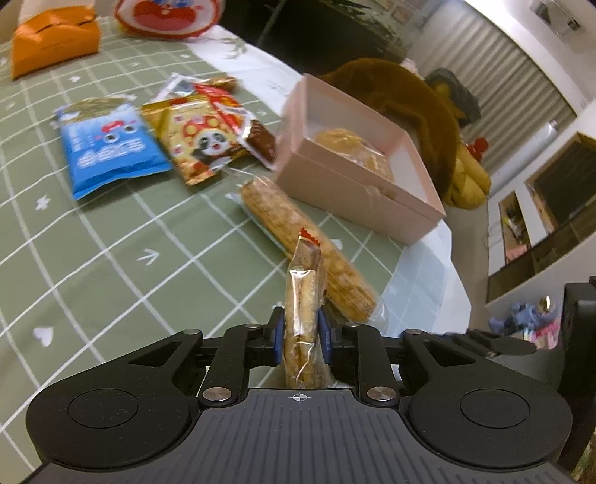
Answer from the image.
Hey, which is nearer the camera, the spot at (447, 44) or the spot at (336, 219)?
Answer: Going with the spot at (336, 219).
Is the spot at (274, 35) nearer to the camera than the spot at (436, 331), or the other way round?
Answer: the spot at (436, 331)
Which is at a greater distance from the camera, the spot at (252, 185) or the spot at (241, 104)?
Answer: The spot at (241, 104) is further.
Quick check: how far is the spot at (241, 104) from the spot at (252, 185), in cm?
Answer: Straight line: 19.1 centimeters.
